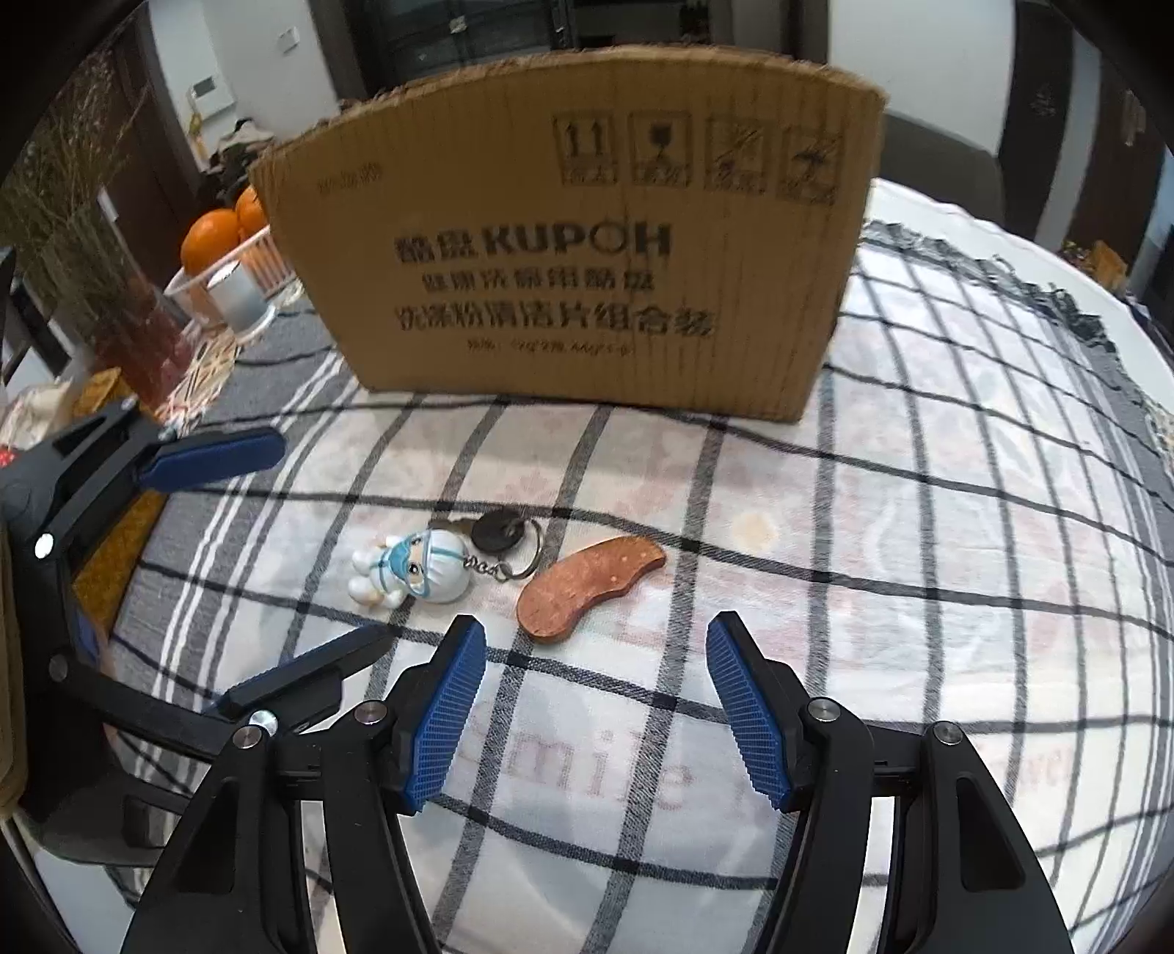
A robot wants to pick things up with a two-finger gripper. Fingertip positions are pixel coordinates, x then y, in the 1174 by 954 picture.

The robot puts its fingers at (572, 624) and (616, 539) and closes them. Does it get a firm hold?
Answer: No

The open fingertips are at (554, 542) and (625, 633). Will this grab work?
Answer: Yes

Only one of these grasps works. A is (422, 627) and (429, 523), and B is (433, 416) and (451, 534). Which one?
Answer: A

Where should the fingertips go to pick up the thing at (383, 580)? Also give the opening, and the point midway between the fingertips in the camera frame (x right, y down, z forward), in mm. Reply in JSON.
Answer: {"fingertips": [[410, 636], [427, 517]], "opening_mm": 50, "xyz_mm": [-68, 26, 164]}

